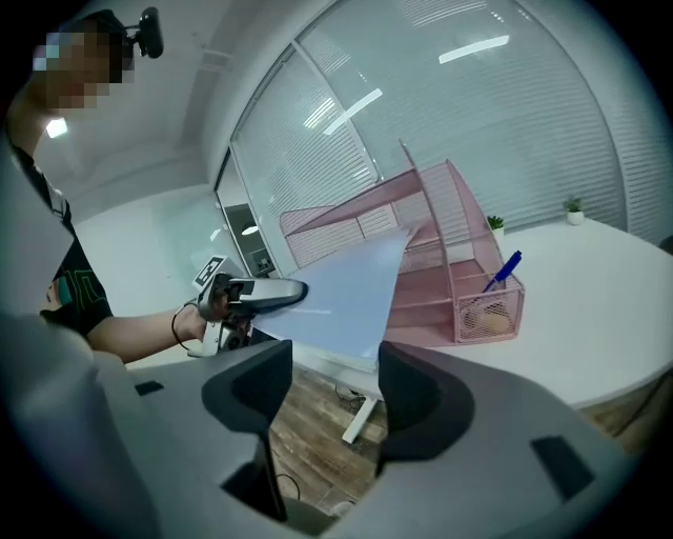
**Question:** Does point column 375, row 230 lie beyond 40 cm of the camera? (yes/no)
**Answer:** yes

**Question:** Using depth, how far is point column 245, row 168 from point column 330, row 373? Use cm. Reply in plain English.
**Answer:** The Euclidean distance from point column 245, row 168 to point column 330, row 373 measures 163.6 cm.

**Question:** Quick check: how far is point column 288, row 164 from point column 375, row 230? Use cm. Reply in plain English.
**Answer:** In the real scene, point column 288, row 164 and point column 375, row 230 are separated by 71.2 cm, point to point.

**Question:** What is the distance between the camera and point column 368, row 378? Use cm. Reply in plain English.
**Answer:** As far as I can tell, point column 368, row 378 is 21.8 cm from the camera.

**Question:** How big is the depth gap between point column 245, row 168 and point column 470, row 300? Use cm. Reply in plain English.
**Answer:** The depth gap between point column 470, row 300 and the farther point column 245, row 168 is 100.9 cm.

**Question:** quick q: point column 330, row 373 under 57 cm from the cam? (yes/no)
**Answer:** yes

